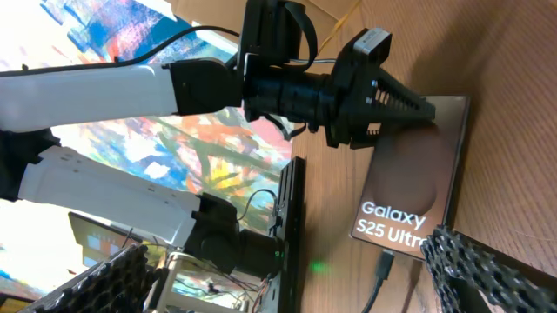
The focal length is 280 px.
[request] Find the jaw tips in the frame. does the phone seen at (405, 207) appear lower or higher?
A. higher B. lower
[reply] A.
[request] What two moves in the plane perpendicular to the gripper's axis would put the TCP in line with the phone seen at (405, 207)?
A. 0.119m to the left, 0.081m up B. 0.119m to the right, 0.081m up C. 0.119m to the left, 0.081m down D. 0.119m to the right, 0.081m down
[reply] D.
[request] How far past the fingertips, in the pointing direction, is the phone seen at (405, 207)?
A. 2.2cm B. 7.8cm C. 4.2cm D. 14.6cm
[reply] D.
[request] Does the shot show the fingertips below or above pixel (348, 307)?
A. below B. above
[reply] B.
